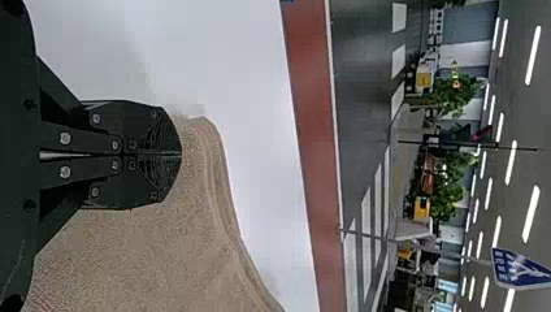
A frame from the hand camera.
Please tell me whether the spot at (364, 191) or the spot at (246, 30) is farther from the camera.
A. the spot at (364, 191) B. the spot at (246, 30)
A
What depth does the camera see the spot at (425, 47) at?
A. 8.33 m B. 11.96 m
B
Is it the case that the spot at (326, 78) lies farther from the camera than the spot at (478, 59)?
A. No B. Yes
A
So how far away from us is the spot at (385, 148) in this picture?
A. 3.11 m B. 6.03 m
B
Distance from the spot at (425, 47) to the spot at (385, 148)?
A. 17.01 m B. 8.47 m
B
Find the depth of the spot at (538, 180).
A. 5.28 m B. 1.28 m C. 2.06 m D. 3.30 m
A
